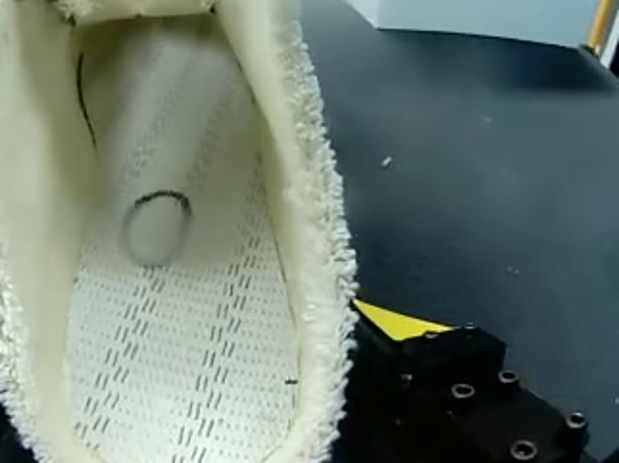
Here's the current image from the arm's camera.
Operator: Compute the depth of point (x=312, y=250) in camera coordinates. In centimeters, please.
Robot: ~8.0 cm
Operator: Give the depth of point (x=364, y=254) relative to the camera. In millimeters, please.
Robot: ~147 mm
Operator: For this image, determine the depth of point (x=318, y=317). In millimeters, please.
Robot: ~77 mm
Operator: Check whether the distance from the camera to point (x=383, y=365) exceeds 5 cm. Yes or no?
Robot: Yes
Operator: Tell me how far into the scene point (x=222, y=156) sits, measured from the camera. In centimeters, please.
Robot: ~15.0 cm
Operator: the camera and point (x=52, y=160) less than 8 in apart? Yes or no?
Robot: Yes
